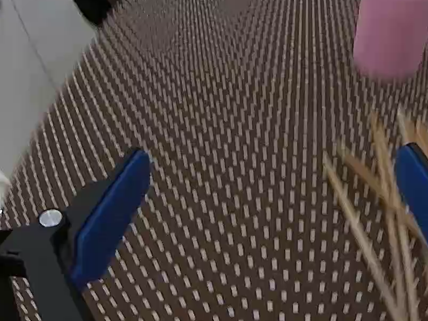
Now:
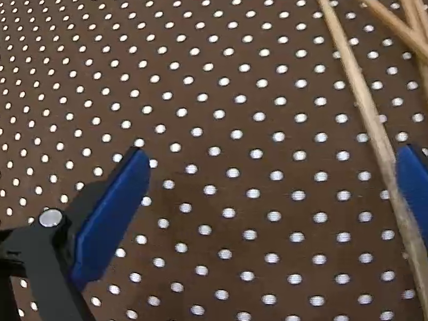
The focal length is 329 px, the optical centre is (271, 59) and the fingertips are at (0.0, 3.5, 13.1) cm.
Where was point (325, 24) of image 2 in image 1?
[329, 182]
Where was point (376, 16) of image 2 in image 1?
[361, 179]
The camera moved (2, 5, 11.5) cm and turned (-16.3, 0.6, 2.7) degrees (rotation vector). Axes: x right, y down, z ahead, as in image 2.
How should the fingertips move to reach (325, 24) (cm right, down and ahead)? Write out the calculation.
Match in image 1: (329, 182)
Lens distortion: too large to triangulate
Depth ≈ 16.1 cm
Right of the camera = (x − centre x) × depth ÷ focal length = (325 − 271) × 16.1 ÷ 329 = 2.6 cm
Down from the camera = (y − centre y) × depth ÷ focal length = (24 − 59) × 16.1 ÷ 329 = -1.7 cm
Offset = (right, down, depth) − fingertips = (2.6, -1.7, 16.1) − (0.0, 3.5, 13.1) = (2.6, -5.2, 3.0) cm
Is that point where the fingertips would close? no
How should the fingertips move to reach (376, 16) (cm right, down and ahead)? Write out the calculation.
Match in image 1: (361, 179)
Lens distortion: too large to triangulate
Depth ≈ 16.2 cm
Right of the camera ≈ 5.4 cm
Down from the camera ≈ -2.2 cm
Offset = (right, down, depth) − fingertips = (5.4, -2.2, 16.2) − (0.0, 3.5, 13.1) = (5.4, -5.7, 3.1) cm
Is that point where the fingertips would close? no
